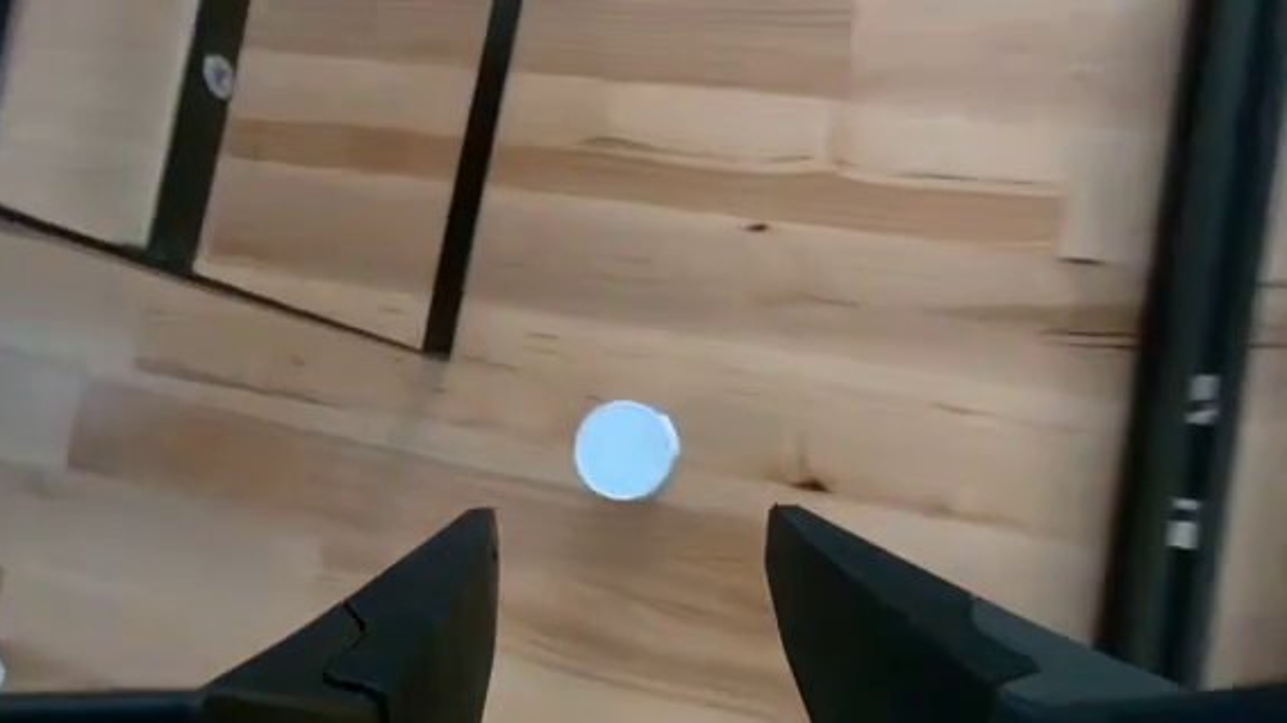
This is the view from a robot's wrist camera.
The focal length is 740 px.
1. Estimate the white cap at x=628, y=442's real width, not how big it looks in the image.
27 mm
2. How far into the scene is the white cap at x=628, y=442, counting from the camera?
196 mm
